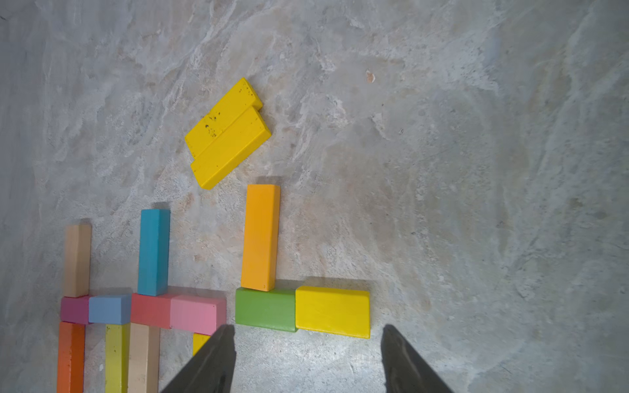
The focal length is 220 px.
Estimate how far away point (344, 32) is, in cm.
20.5
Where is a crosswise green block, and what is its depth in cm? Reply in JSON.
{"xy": [263, 308], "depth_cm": 19.7}
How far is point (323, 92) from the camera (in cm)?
20.8
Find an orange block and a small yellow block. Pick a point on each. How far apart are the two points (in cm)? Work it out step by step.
Orange block: pixel (263, 194), depth ≈ 20.6 cm
Small yellow block: pixel (247, 133), depth ≈ 21.7 cm
Difference in the image plane ≈ 5.9 cm
Depth difference = 21.7 - 20.6 = 1.1 cm
Total distance = √(difference in the image plane² + depth difference²) = √(5.9² + 1.1²) = 6.0 cm
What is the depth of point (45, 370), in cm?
32.3
